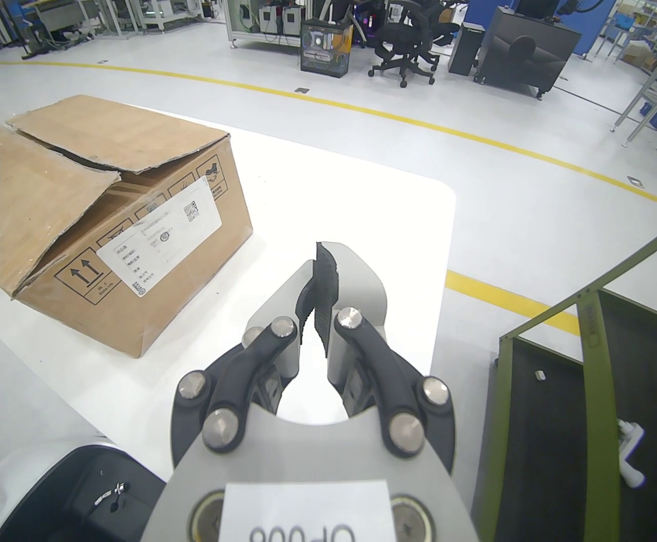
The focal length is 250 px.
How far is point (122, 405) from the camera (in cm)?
26.4
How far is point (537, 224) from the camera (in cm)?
135.1
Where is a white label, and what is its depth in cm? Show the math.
Position in the image: (158, 234)
Endpoints: (117, 275), (214, 202)
Apparent size = √((214 - 117)² + (275 - 202)²) = 121 px
True size ≈ 12.9 cm
Distance = focal length · true size / apparent size = 250 · 12.9 / 121 = 26.7 cm
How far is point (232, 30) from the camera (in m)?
2.915
